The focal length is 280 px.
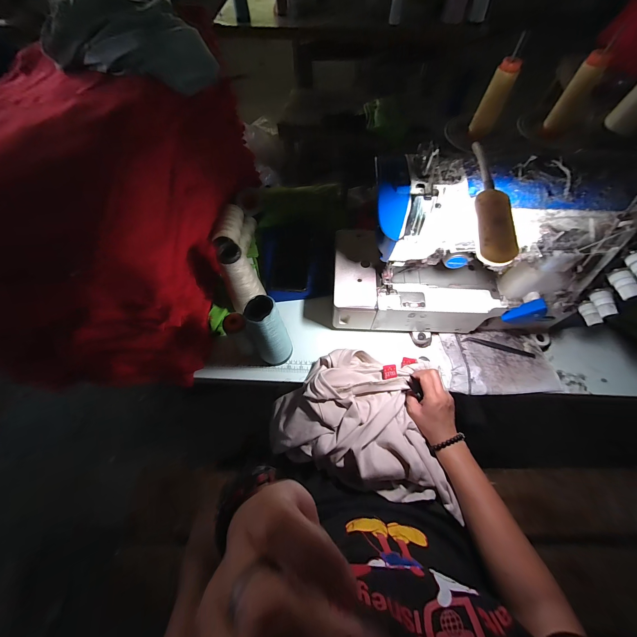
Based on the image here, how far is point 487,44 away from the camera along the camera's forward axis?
1257mm

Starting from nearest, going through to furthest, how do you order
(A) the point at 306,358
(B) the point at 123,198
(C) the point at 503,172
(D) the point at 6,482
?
1. (C) the point at 503,172
2. (B) the point at 123,198
3. (A) the point at 306,358
4. (D) the point at 6,482

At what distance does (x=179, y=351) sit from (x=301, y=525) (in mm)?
463

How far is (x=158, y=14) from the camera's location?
485 mm

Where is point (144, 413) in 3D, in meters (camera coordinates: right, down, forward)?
(-0.780, 0.425, 1.241)

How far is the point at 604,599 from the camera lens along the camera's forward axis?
529 millimetres

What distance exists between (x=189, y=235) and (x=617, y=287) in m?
0.638

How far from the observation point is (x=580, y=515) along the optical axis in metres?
0.583

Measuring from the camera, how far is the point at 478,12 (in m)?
1.172

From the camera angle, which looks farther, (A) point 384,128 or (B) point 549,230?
(A) point 384,128

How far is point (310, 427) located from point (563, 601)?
37.0 centimetres

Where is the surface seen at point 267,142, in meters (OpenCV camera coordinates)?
(-0.321, -1.112, 1.752)

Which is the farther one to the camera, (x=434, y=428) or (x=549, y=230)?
(x=434, y=428)

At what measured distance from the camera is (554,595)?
330 mm

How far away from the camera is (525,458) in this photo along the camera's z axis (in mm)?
1042

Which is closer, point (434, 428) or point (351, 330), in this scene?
point (434, 428)

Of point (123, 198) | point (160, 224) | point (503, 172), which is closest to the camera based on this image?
point (503, 172)

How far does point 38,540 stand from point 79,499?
0.186 m

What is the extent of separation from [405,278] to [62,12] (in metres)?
0.744

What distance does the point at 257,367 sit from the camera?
21.45 inches

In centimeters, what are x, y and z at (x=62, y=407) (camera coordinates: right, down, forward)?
(-97.6, 33.9, 105.7)

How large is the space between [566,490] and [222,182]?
1.006 m

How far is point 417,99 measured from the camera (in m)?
1.486
